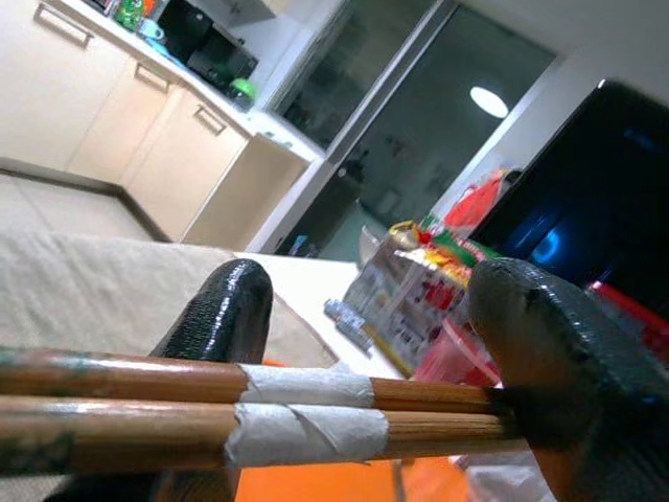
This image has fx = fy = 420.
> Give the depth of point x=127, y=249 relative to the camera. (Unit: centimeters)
31.0
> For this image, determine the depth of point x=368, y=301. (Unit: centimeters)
52.0
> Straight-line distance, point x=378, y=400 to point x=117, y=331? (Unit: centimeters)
21.1
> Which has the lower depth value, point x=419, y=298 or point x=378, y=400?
point x=378, y=400
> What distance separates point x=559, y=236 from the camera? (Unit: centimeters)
61.4
